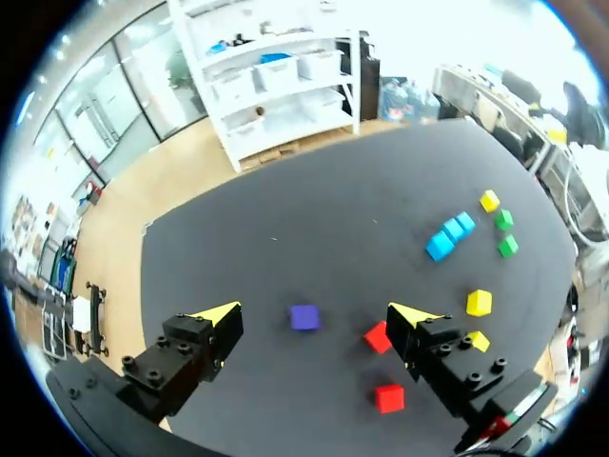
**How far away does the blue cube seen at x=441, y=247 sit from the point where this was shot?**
Estimated at 10.2 inches.

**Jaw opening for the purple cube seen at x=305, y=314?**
roughly 1.3 inches

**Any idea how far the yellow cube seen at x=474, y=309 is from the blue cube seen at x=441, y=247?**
Close to 4.5 inches.

